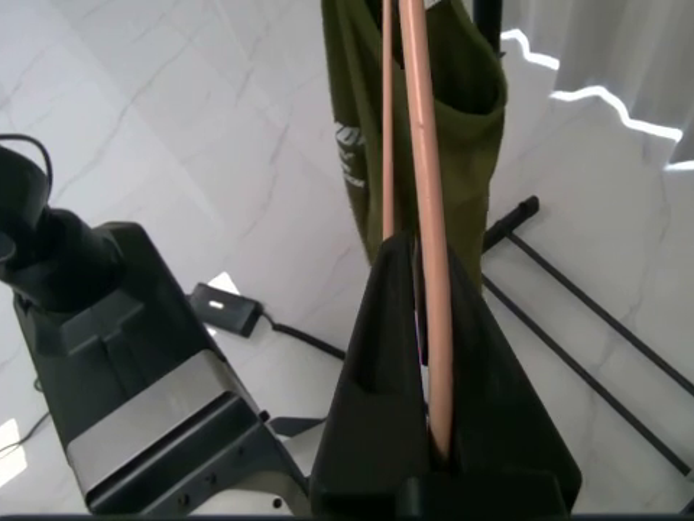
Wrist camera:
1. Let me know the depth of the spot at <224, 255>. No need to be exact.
1441 mm
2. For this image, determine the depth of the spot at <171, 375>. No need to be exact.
442 mm
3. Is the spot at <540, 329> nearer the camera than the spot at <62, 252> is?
no
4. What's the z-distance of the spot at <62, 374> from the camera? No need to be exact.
462 mm
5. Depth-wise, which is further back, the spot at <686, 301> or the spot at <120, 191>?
the spot at <120, 191>
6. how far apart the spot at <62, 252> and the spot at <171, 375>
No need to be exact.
154 mm
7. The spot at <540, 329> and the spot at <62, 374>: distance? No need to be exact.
995 mm
